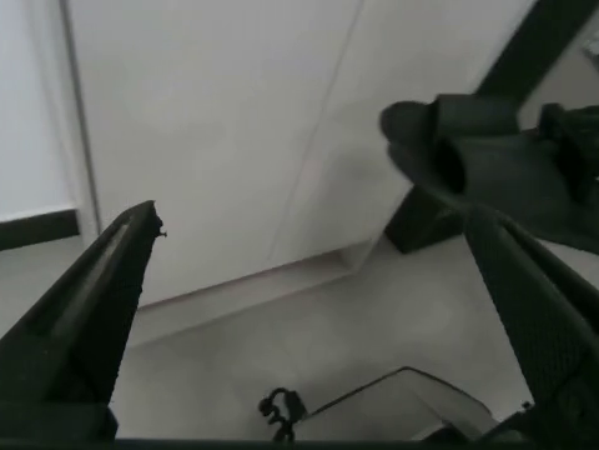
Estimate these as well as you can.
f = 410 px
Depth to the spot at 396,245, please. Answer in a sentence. The estimated depth of the spot at 396,245 from the camera is 83.8 centimeters.
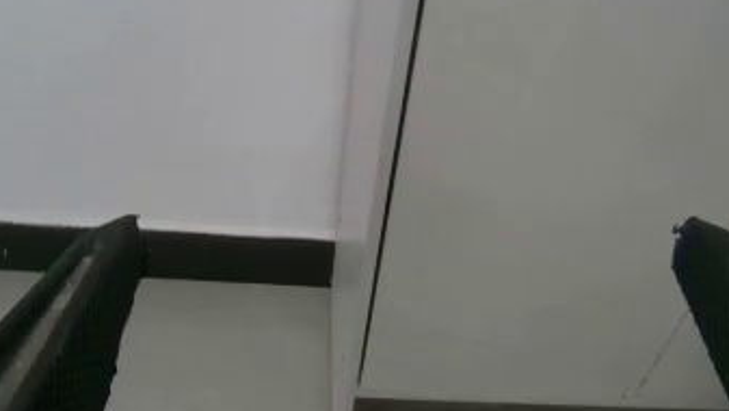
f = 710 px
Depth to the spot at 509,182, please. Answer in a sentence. The estimated depth of the spot at 509,182 from the camera is 38.0 centimeters.
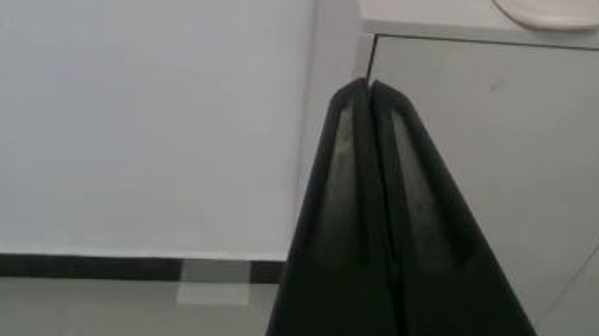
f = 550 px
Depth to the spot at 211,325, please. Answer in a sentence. The estimated depth of the spot at 211,325 from the camera is 82.2 centimeters.
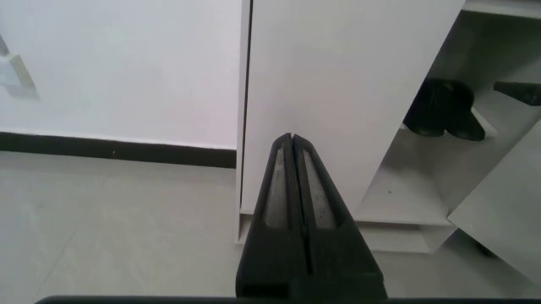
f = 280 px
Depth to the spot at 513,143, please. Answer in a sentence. The estimated depth of the spot at 513,143 from the camera is 40.2 centimeters.
